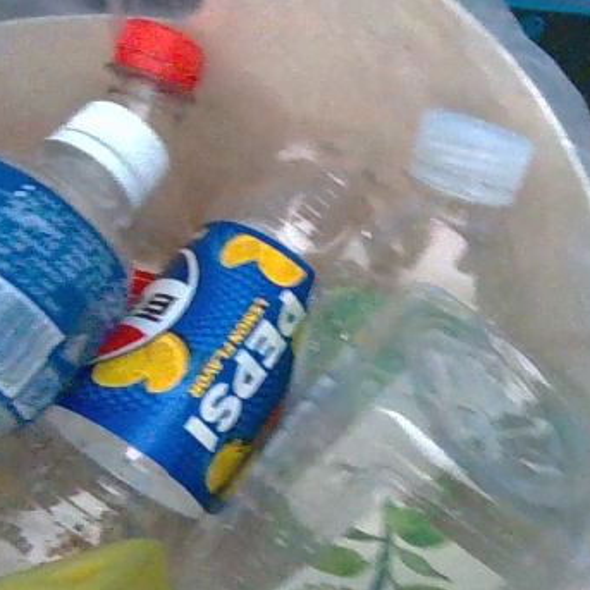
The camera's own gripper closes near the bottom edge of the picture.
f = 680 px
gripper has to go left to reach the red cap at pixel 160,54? Yes.
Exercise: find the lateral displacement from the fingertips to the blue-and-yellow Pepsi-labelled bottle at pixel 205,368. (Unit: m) 0.050 to the left
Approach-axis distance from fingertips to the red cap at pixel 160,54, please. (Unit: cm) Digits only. 18.0
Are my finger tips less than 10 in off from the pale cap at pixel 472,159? Yes.
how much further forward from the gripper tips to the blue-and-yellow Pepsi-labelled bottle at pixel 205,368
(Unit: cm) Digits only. 9.6
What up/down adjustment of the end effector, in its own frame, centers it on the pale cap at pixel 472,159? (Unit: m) 0.030 up
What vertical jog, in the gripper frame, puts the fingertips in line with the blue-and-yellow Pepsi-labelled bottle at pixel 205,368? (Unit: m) 0.024 down
